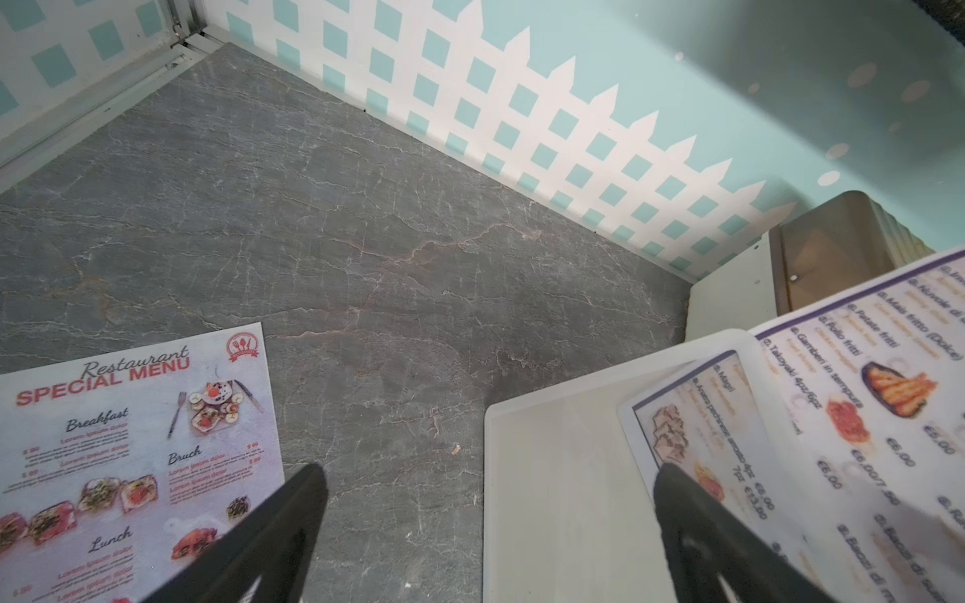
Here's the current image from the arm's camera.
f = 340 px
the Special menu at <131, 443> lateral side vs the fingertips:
left
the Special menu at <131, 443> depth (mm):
217
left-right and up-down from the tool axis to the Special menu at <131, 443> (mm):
left by 229, down by 92
